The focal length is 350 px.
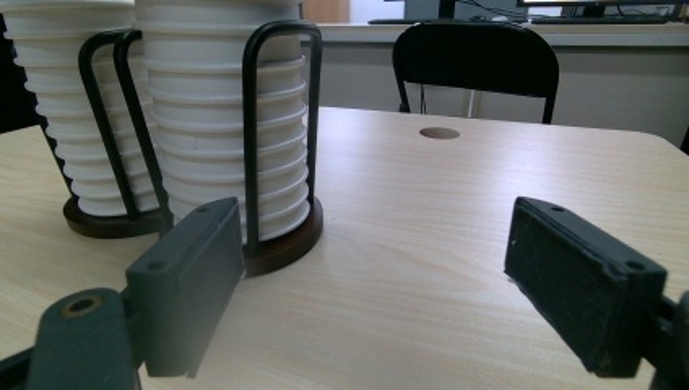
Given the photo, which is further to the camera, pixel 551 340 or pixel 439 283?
pixel 439 283

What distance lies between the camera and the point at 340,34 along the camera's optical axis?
151.0cm

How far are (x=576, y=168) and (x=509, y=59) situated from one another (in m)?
0.60

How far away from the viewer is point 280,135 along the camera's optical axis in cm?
19.0

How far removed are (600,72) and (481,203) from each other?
1.35 metres

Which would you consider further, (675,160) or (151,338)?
(675,160)

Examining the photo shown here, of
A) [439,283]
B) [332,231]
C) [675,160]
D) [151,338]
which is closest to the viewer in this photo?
[151,338]

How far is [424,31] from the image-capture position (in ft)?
3.00

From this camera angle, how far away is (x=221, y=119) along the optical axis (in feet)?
0.56

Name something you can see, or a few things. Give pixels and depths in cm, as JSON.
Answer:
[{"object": "black chair", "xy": [475, 69], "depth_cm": 90.5}]

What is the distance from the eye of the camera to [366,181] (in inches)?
12.53

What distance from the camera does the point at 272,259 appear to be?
204mm

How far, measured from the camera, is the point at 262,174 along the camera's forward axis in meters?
0.19

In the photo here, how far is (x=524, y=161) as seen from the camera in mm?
354

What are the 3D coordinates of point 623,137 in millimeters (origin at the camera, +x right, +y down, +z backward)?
(333, -68, -417)

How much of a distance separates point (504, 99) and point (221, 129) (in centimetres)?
148.1

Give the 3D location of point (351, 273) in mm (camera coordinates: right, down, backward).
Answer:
(5, 46, -206)
